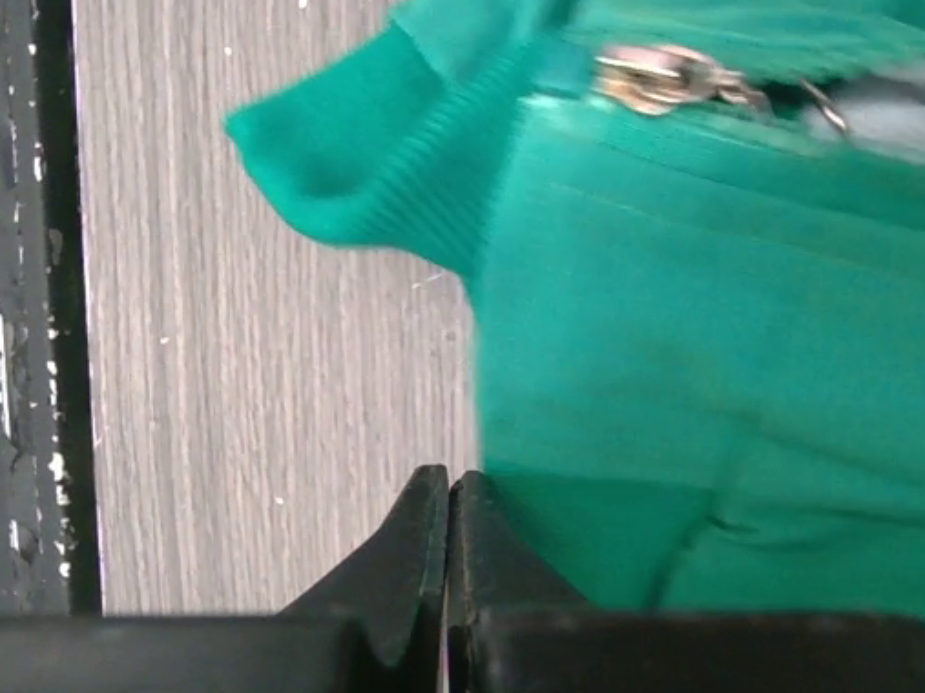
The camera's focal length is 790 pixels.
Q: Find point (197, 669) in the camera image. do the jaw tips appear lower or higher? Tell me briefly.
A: The jaw tips are higher in the camera image.
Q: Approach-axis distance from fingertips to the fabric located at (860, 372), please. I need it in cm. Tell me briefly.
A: Around 1.4 cm to go.
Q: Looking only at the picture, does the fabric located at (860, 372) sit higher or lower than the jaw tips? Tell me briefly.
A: The fabric located at (860, 372) is higher in the picture.
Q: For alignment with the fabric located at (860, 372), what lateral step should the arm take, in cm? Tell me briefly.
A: Looks like 7.7 cm to the right.
